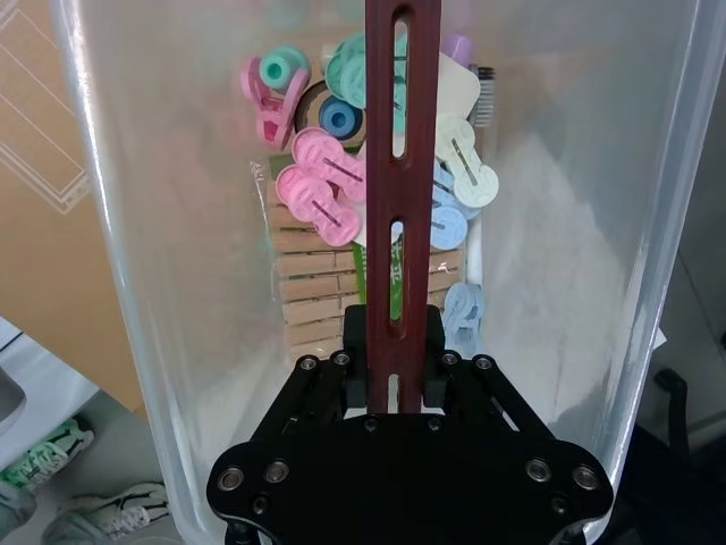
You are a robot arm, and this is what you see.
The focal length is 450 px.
I'd like the distance from the camera to the point at x=675, y=328. Tell me briefly. About 125.0 cm.
whats closer to the camera the point at x=700, y=410 or the point at x=312, y=453
Answer in a sentence. The point at x=312, y=453 is in front.
Quick one: depth of the point at x=53, y=358? Tell me briefly. About 70.8 cm.
Does the point at x=36, y=132 lie beyond 20 cm of the camera? Yes
Depth of the point at x=61, y=484 from the viewer? Tell me briefly. Close to 112.0 cm.
